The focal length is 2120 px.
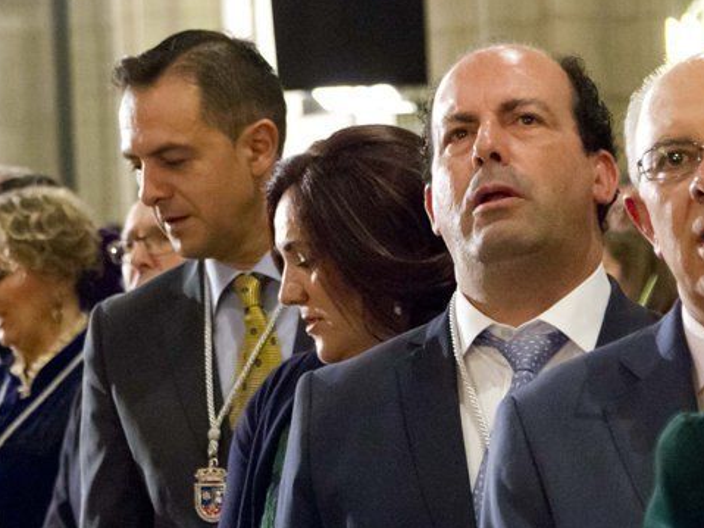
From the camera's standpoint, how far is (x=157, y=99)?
437cm

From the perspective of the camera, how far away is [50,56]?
20728mm

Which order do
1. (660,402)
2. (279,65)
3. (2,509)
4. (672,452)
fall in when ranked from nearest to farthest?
(672,452), (660,402), (2,509), (279,65)

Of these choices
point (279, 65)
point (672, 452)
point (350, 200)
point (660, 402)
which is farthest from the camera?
point (279, 65)

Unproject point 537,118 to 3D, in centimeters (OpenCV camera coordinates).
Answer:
(31, -24, 349)

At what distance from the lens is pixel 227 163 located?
438 centimetres

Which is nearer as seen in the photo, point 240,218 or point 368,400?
point 368,400

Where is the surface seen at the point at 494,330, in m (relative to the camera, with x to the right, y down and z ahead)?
(0.23, 0.11, 3.40)

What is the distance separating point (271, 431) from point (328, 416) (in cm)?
42

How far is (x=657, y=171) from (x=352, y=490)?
0.68m

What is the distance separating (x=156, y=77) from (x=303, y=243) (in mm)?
759

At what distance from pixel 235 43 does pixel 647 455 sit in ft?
6.38

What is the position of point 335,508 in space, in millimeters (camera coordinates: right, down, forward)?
(-25, 375, 3273)

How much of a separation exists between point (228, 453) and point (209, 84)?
0.78 m

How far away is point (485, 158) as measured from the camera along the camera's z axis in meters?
3.40

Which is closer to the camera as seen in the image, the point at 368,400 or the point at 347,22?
the point at 368,400

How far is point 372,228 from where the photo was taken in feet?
12.5

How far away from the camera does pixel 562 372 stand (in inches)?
115

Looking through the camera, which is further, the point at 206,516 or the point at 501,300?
the point at 206,516

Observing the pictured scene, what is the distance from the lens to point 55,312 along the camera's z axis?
5695 mm

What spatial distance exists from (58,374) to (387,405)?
2.41m

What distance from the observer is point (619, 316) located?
3462 mm

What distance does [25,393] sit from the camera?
5.55 metres
